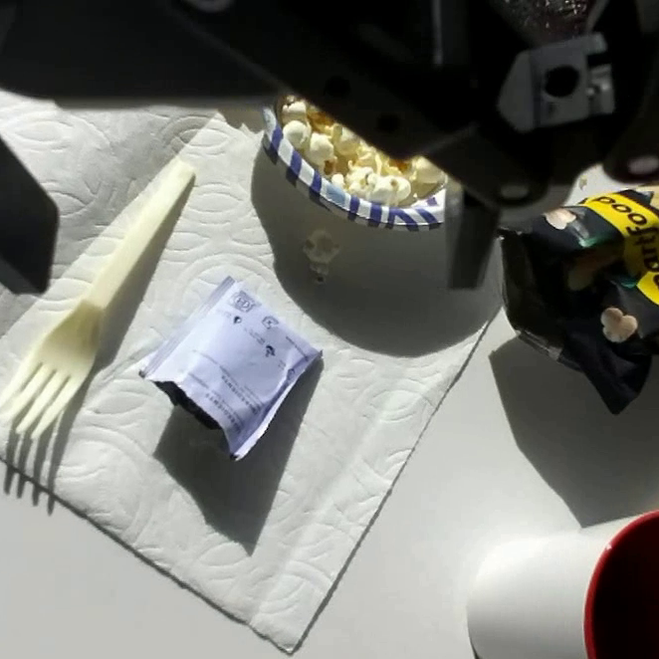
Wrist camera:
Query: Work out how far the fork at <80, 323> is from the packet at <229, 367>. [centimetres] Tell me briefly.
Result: approx 7.2 cm
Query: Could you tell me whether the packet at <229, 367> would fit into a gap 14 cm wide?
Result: yep
